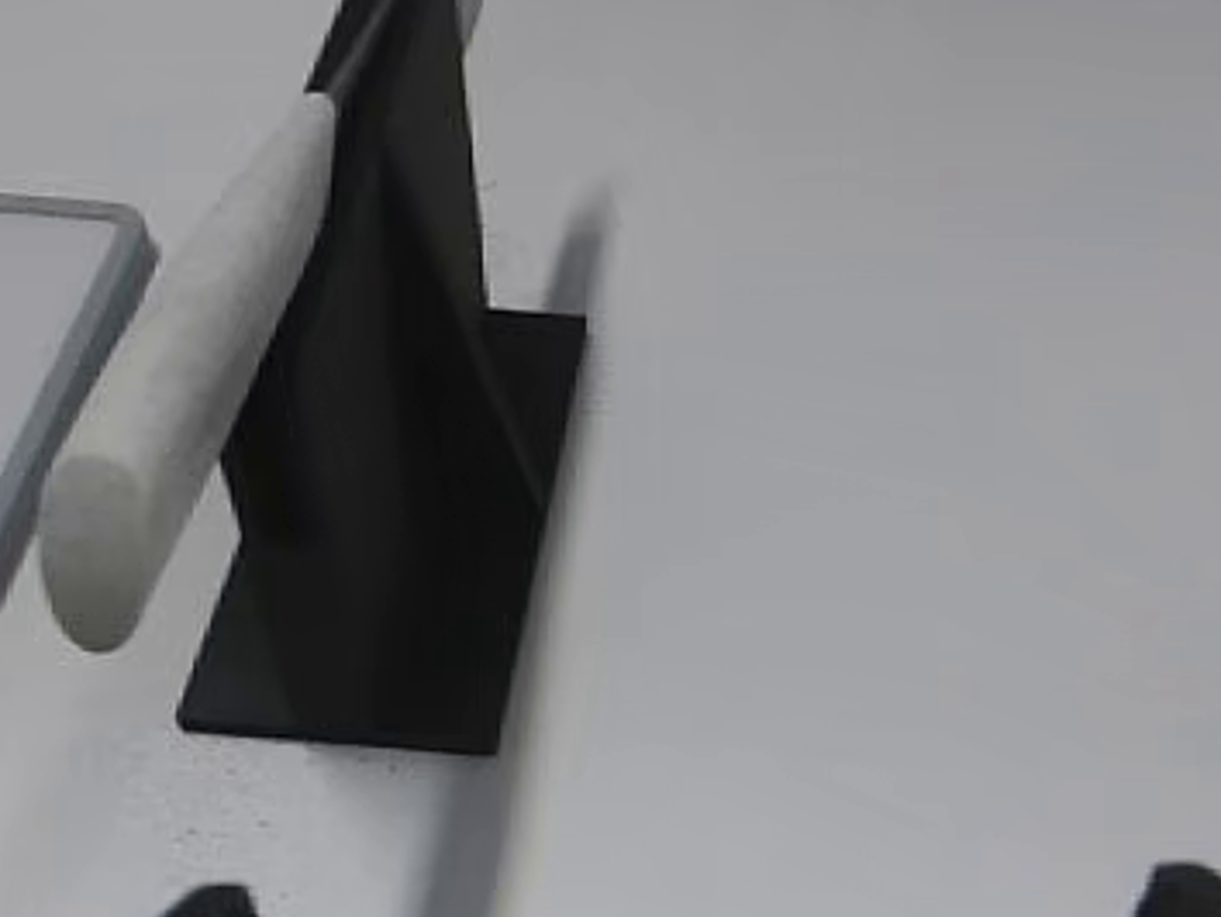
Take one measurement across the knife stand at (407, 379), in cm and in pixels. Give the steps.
Physical span ≈ 17.6 cm
Endpoints: (330, 743), (468, 96)
Span in pixels = sqrt((468 - 330)^2 + (743 - 96)^2) = 662 px
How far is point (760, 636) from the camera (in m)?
0.446
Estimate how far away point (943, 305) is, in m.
0.526
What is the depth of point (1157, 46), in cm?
61.2
